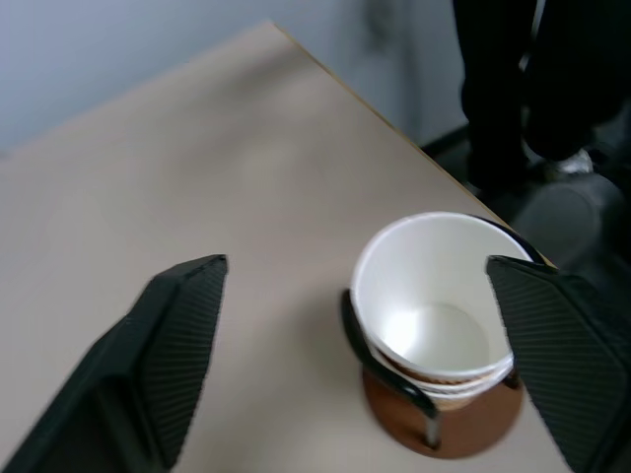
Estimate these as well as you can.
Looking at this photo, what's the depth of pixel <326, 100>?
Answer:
Depth: 447 mm.
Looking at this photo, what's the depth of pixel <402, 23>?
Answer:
Depth: 844 mm.
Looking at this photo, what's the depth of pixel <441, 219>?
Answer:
Depth: 201 mm.
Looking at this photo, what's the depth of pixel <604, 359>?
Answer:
Depth: 62 mm.
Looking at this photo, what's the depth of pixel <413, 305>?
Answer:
Depth: 248 mm.
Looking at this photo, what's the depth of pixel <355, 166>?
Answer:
Depth: 382 mm.
